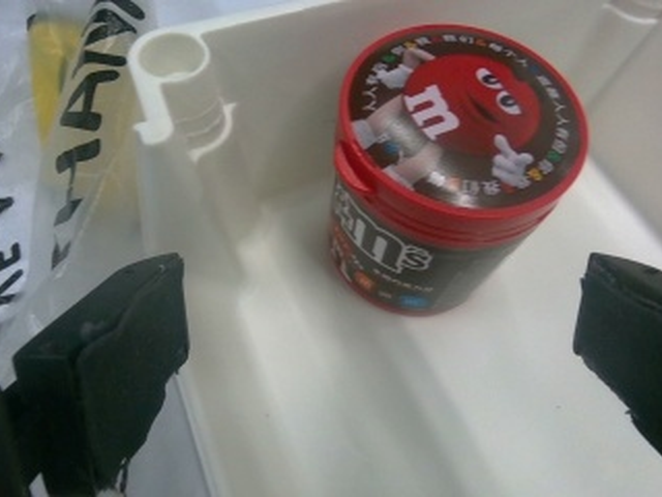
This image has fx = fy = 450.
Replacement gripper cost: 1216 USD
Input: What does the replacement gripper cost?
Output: 1216 USD
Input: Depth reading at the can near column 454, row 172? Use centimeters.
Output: 10.3
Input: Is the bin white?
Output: Yes, it's white.
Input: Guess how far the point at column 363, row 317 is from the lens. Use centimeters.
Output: 16.4
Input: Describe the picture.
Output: A round M&M's tub with a red lid sits in a white plastic bin, with two black gripper fingers at the edges of the view.
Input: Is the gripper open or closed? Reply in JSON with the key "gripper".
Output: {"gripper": "open"}
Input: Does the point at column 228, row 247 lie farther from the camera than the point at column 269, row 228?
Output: no
